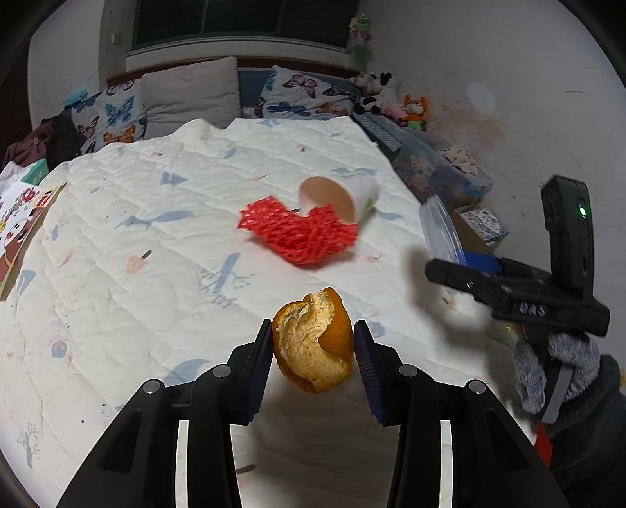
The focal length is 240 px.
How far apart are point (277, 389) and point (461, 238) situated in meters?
0.91

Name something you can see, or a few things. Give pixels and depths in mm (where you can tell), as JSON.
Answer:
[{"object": "red foam net", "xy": [301, 233]}, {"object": "orange peel", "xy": [315, 344], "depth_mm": 109}, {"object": "tipped paper cup", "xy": [339, 195], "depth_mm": 228}]

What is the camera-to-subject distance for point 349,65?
1.66m

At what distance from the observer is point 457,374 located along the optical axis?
7.33 inches

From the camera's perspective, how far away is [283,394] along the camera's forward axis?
15.7 cm

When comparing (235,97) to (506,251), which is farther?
(235,97)

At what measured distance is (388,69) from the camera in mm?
1249

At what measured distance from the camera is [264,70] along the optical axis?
113.1 cm

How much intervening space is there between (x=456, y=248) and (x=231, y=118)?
1437 millimetres

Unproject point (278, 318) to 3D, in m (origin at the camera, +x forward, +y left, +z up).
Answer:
(0.116, 0.017, -0.026)

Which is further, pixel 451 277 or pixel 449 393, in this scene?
pixel 451 277

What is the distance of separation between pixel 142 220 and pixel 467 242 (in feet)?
3.20

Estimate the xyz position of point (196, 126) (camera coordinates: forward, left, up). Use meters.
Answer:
(0.383, 0.232, 0.279)

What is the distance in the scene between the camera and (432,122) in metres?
1.08

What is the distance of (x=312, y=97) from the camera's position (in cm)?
120.8

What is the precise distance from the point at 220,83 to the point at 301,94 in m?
0.49

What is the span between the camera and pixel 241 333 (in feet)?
0.59

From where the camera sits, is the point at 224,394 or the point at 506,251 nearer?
the point at 224,394
